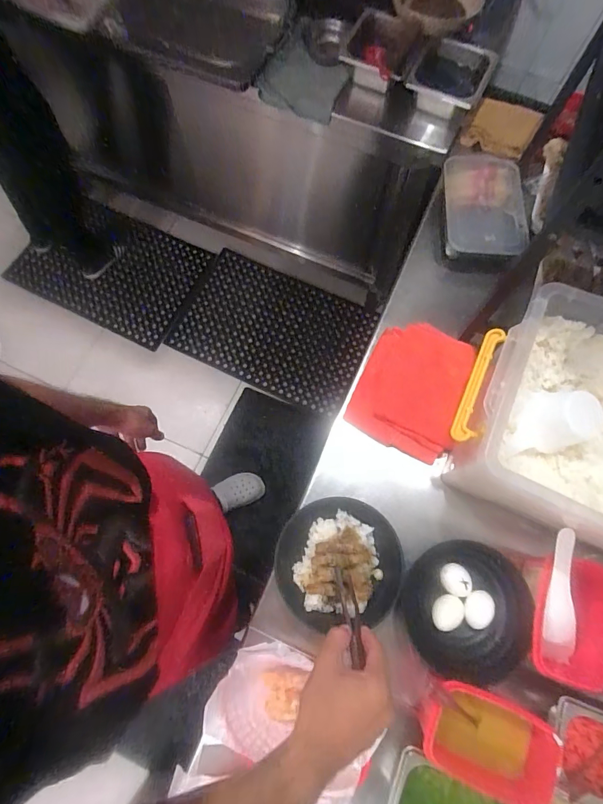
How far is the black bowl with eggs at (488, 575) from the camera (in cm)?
59.6
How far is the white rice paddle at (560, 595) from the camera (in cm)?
57.3
